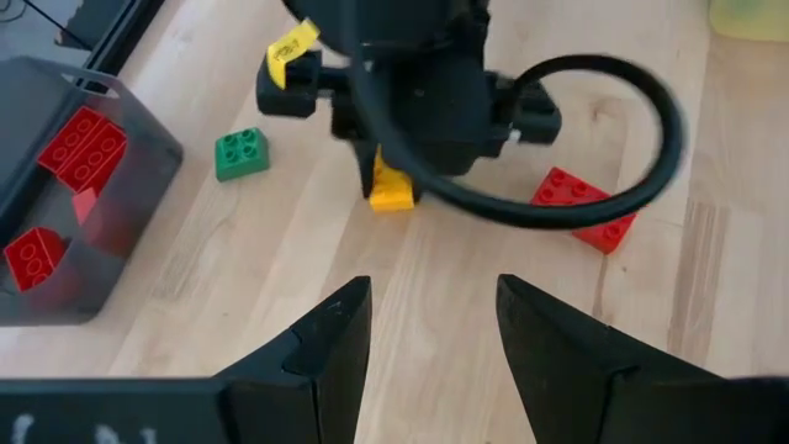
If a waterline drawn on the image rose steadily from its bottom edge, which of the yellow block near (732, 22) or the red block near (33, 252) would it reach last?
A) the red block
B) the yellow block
B
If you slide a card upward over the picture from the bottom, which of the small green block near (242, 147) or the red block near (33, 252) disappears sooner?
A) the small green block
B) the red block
B
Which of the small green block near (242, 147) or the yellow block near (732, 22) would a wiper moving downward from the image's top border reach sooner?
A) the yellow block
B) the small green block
A
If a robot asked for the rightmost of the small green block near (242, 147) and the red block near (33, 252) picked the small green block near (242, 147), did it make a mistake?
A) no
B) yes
A
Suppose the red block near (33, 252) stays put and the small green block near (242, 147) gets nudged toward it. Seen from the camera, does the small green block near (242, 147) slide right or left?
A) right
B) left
B
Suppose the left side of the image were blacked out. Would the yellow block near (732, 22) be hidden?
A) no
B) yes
A
